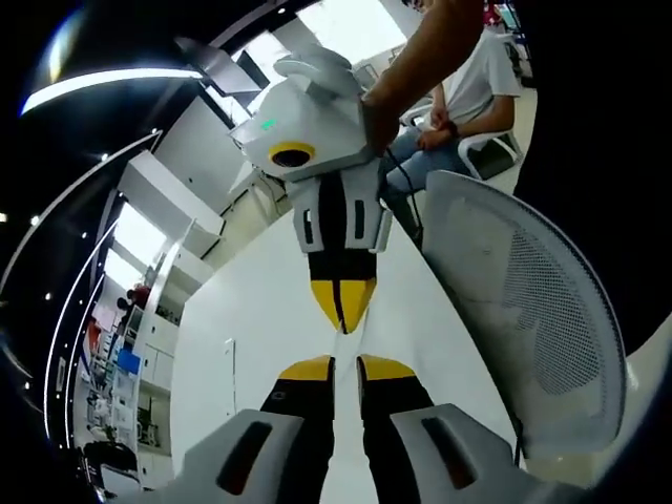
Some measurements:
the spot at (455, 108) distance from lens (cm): 67.3
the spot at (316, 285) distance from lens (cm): 17.7
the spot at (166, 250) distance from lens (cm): 394.1
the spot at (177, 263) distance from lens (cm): 255.0
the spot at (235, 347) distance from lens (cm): 57.5
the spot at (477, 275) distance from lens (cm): 29.0
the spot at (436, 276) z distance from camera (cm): 37.5
